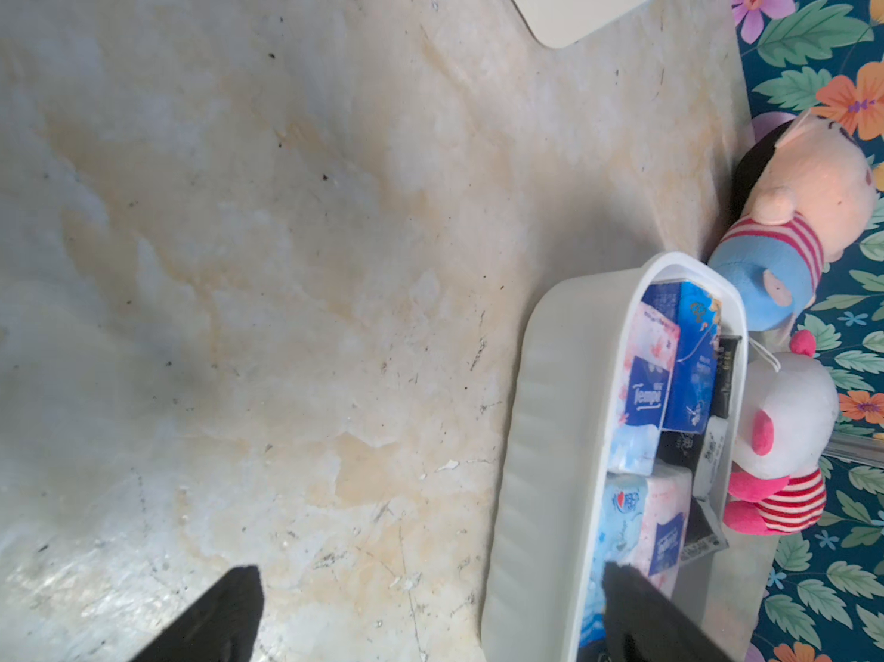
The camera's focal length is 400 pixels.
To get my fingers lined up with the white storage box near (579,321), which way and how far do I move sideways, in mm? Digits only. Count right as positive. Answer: +62
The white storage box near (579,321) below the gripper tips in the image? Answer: no
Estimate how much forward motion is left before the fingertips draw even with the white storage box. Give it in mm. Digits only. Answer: 107
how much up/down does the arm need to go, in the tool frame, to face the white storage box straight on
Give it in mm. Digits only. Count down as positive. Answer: -21
